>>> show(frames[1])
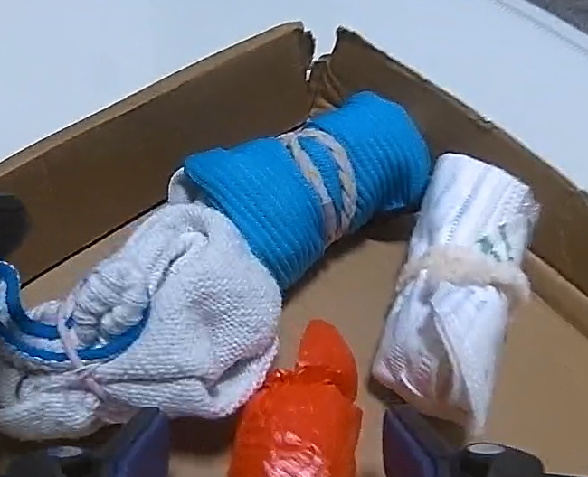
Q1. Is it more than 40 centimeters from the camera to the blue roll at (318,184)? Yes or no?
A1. No

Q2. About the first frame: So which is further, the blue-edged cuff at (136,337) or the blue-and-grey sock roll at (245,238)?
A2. The blue-and-grey sock roll

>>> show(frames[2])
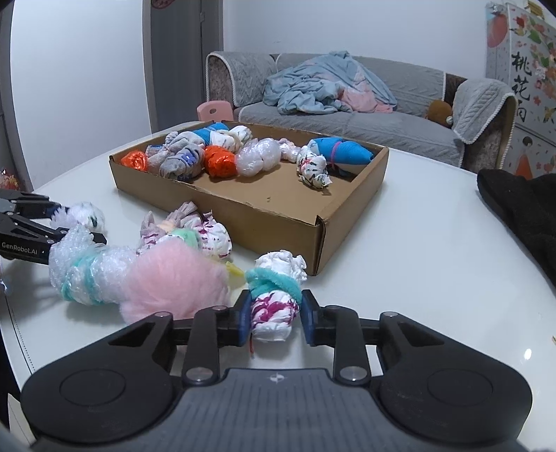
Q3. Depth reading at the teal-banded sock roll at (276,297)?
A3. 12.8 centimeters

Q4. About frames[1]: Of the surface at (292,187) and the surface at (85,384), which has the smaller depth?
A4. The surface at (85,384)

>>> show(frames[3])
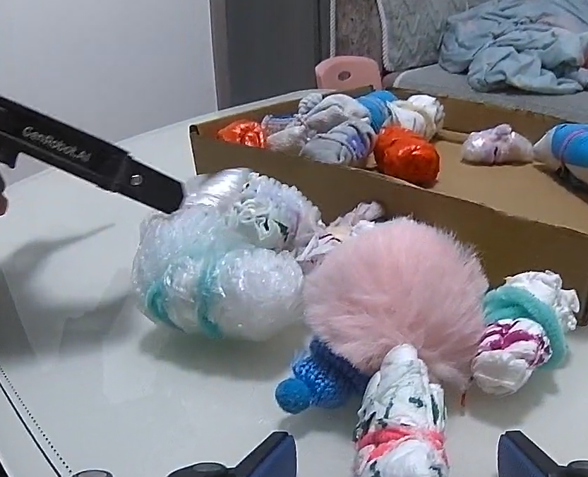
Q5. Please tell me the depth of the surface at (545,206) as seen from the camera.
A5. 32.9 centimeters

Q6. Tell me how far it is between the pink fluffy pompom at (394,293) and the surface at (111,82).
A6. 148.0 centimeters

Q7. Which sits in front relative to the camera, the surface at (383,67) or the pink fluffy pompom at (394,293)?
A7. The pink fluffy pompom at (394,293)

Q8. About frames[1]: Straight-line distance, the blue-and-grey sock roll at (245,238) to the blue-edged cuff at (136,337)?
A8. 5.3 centimeters

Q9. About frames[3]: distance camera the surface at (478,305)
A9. 16.9 centimeters

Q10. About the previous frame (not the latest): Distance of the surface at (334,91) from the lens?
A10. 122.2 centimeters

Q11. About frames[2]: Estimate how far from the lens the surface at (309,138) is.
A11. 38.4 centimeters

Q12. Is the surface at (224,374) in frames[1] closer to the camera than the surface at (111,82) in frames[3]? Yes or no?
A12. Yes

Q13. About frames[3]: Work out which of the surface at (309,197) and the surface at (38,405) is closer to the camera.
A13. The surface at (38,405)

